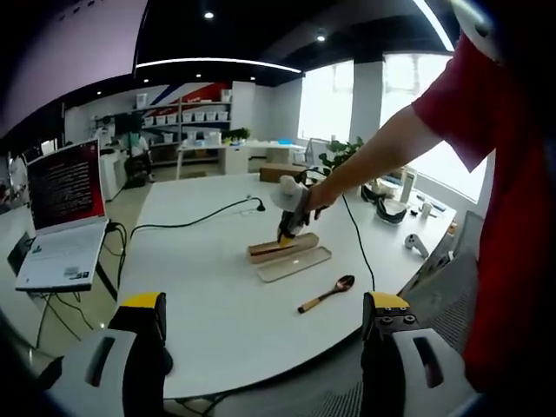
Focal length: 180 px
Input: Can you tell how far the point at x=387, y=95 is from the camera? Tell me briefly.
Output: Close to 215 centimetres.
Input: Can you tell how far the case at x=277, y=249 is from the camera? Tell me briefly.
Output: Close to 54 centimetres.
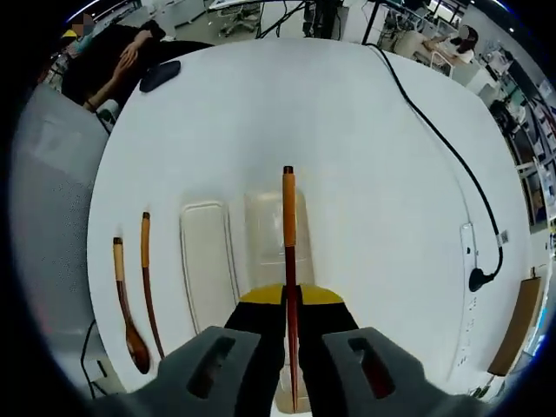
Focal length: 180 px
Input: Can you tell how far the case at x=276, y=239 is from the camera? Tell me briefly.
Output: Close to 16 centimetres.
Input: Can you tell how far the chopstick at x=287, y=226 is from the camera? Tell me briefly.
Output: Close to 13 centimetres.
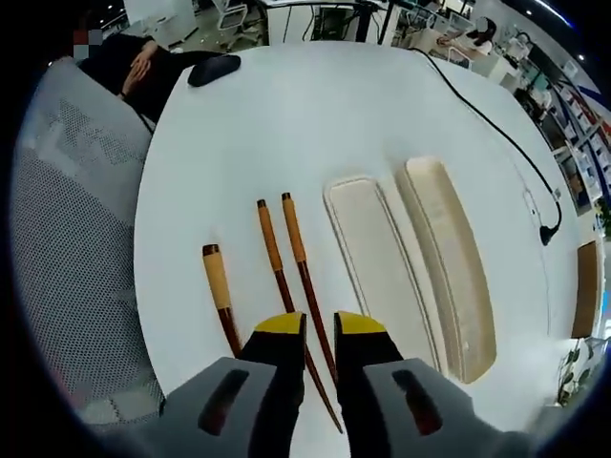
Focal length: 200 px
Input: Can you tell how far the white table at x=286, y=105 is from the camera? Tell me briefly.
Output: Close to 22 centimetres.
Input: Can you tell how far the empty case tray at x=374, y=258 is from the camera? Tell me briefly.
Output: Close to 16 centimetres.
